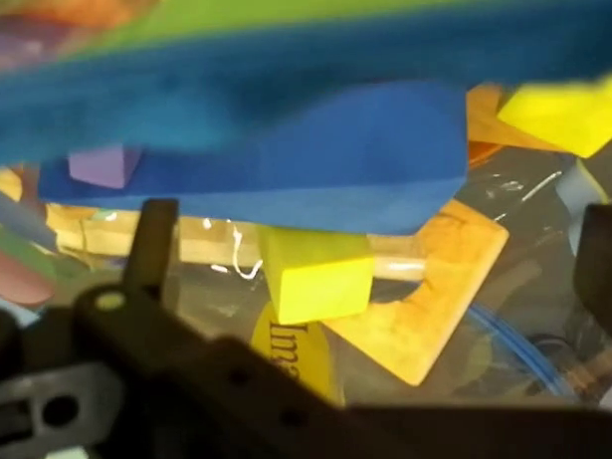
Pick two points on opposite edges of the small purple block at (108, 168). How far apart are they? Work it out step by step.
Actual span: about 2.4 cm
Edge pixels: (69, 168), (134, 168)
Span in the image = 134 - 69 = 65 px
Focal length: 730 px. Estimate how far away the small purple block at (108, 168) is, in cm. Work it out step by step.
Depth = focal length * actual span / span in the image = 730 * 2.4 / 65 = 27.0 cm
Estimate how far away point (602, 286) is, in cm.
15.0
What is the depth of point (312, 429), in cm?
8.1
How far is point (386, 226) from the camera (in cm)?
25.9
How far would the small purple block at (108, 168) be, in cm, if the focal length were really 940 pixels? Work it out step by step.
Depth = focal length * actual span / span in the image = 940 * 2.4 / 65 = 34.7 cm
